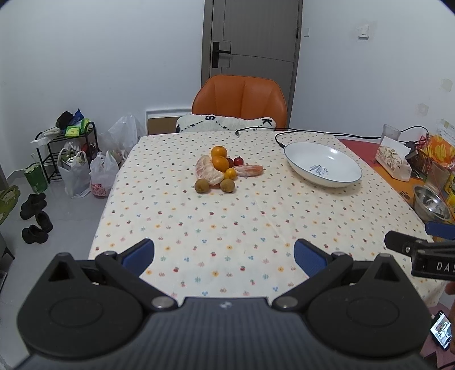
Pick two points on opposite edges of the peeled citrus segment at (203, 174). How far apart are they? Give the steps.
Real size ≈ 3.9 cm
Opposite edges: (198, 179), (213, 166)
Size in pixels = √((213 − 198)² + (179 − 166)²) = 20 px
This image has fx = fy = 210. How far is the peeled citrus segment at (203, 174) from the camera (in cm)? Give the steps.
Distance = focal length × real size ÷ size in pixels = 210 × 3.9 ÷ 20 = 41.0 cm
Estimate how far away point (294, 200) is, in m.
0.40
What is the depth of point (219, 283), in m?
0.25
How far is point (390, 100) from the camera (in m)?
0.80
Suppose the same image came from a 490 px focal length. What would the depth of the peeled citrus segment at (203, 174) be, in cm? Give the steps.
Distance = focal length × real size ÷ size in pixels = 490 × 3.9 ÷ 20 = 95.5 cm
